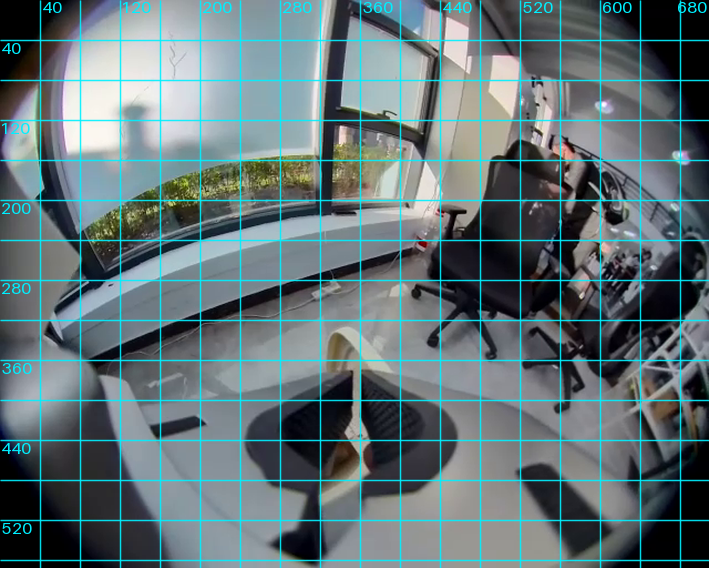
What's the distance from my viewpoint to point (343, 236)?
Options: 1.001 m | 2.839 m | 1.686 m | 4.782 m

1.001 m

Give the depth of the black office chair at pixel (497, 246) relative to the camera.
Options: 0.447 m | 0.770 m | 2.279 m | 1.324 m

0.770 m

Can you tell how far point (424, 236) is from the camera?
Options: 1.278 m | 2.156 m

1.278 m

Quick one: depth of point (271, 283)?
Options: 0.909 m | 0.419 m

0.909 m

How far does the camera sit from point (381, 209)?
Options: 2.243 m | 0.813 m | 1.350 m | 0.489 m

1.350 m

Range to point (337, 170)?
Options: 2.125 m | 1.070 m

1.070 m

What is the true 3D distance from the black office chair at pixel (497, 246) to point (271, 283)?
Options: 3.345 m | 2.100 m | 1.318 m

1.318 m

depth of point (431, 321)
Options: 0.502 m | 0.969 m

0.969 m

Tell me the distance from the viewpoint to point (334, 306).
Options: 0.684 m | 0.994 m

0.994 m

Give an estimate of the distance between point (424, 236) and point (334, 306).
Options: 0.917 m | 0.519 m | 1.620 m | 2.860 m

0.917 m

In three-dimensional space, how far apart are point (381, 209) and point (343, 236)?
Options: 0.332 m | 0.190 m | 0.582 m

0.582 m

